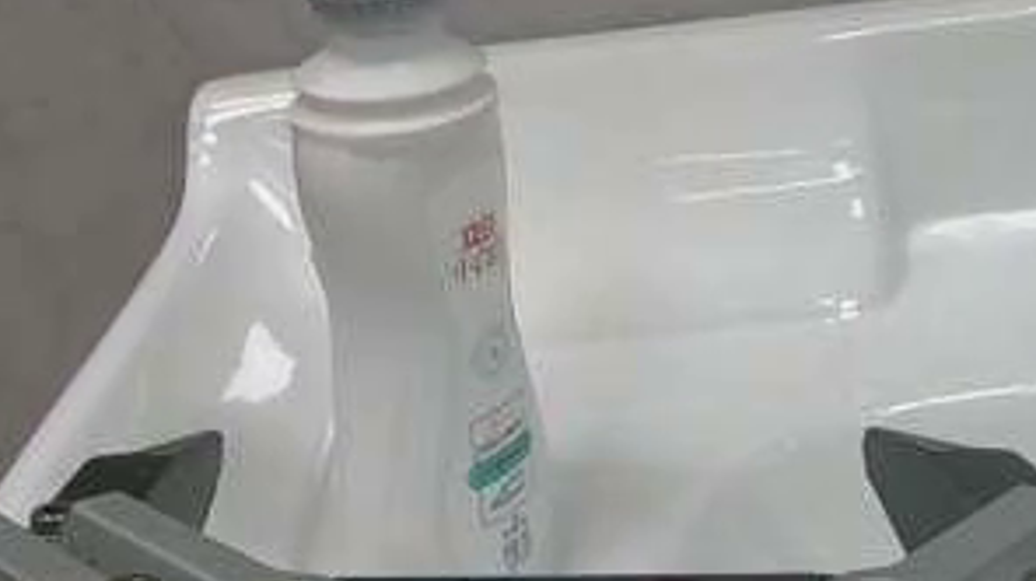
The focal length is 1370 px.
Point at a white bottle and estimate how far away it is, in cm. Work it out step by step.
Pixel: (435, 488)
Opposite edges: (314, 246), (506, 238)
Apparent span = sqrt((506 - 314)^2 + (246 - 238)^2) = 192 px
Actual span ≈ 3.7 cm
Depth = focal length * actual span / apparent span = 1370 * 3.7 / 192 = 26.4 cm
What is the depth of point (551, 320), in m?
0.40
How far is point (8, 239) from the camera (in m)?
0.49
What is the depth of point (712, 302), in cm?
39.3
